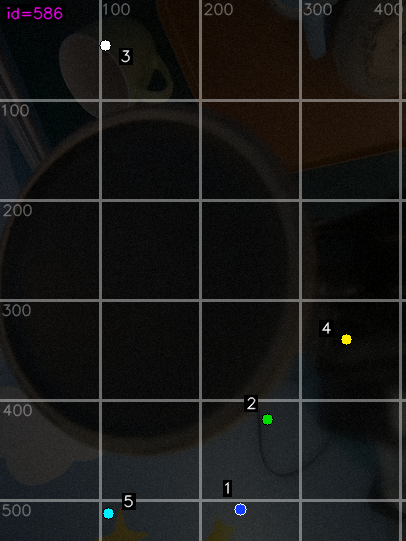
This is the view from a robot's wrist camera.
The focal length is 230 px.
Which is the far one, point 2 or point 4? point 2
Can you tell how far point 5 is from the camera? 46.6 centimetres
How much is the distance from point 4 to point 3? 34.3 centimetres
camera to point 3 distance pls 23.9 centimetres
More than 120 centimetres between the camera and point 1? no
